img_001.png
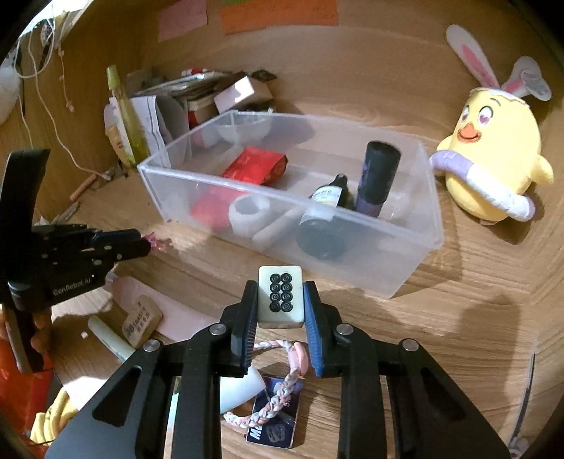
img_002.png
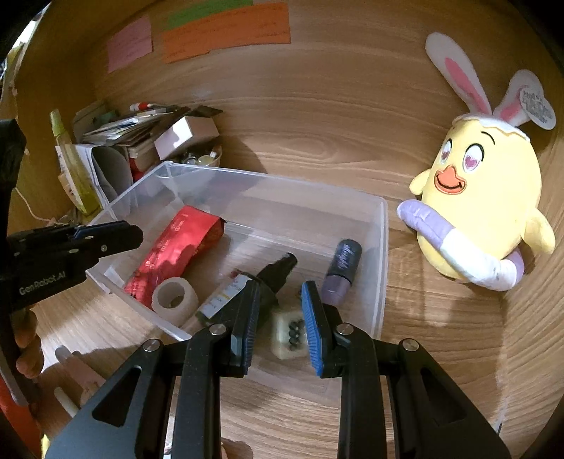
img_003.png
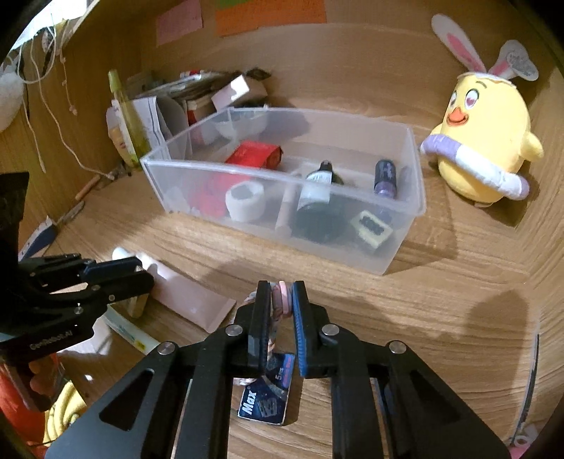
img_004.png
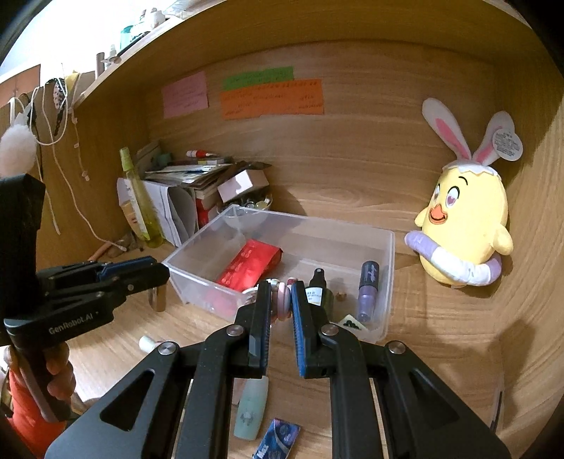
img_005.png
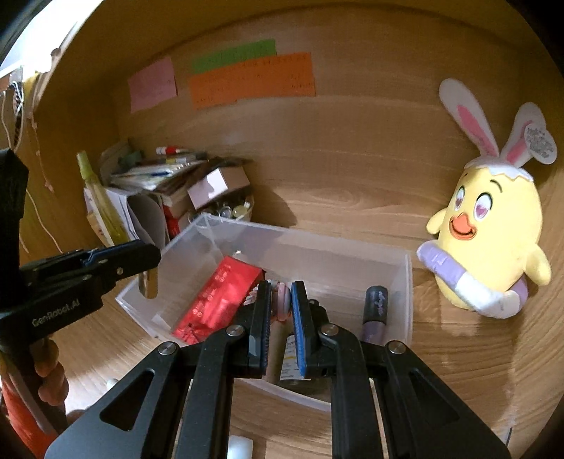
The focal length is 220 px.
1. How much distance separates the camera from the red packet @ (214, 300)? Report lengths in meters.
0.237
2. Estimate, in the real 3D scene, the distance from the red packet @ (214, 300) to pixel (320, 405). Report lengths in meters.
0.171
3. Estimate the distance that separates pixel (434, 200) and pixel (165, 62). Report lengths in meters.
0.510
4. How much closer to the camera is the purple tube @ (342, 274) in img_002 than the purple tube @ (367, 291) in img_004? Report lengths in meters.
0.071
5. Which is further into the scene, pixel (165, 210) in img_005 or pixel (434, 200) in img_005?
pixel (165, 210) in img_005
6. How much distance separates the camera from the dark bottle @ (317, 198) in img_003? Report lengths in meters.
0.134
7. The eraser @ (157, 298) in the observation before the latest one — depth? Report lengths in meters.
0.160
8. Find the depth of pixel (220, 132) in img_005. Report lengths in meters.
0.323
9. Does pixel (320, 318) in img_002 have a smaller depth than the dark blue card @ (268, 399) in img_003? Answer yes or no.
Yes
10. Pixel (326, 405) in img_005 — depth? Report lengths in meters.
0.098
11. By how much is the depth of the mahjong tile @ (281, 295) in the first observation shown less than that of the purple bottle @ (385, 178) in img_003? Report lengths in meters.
0.097
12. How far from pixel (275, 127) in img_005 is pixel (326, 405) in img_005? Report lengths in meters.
0.324
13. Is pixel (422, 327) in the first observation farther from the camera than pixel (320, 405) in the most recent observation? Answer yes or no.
Yes
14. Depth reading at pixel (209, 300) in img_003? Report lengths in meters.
0.161
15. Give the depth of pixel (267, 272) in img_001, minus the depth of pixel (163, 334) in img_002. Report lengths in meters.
-0.046
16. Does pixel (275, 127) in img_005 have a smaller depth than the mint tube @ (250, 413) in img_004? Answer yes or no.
No
